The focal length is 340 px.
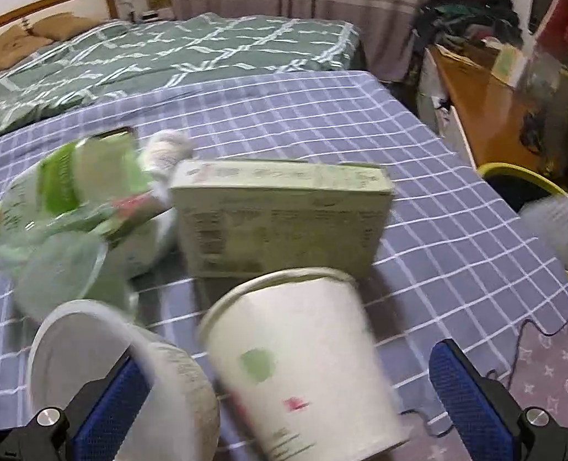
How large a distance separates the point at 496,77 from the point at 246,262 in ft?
6.007

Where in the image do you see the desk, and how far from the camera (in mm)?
[347,110], 399 mm

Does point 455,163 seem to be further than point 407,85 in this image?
No

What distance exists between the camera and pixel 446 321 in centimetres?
19.3

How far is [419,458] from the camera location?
0.434ft

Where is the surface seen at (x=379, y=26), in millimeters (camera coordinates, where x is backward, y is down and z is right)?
(-2441, -1753, 796)

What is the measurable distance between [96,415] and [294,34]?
181.0 cm

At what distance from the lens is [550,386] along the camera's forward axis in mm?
152

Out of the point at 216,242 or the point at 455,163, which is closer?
the point at 216,242

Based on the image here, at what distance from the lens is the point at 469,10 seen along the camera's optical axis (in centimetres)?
161.3

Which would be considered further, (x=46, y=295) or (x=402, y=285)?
(x=402, y=285)

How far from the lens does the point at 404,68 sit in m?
2.606

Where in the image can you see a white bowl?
(158, 459)

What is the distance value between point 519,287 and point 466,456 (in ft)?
0.461

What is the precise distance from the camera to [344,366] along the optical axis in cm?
12.2

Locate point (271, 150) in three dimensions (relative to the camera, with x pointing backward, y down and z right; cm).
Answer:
(-33.1, -7.9, -1.3)

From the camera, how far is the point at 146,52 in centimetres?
137.6

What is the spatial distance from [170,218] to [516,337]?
0.810ft

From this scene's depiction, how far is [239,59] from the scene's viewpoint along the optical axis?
112.8 cm

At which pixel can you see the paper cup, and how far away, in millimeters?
(303, 375), 117 millimeters
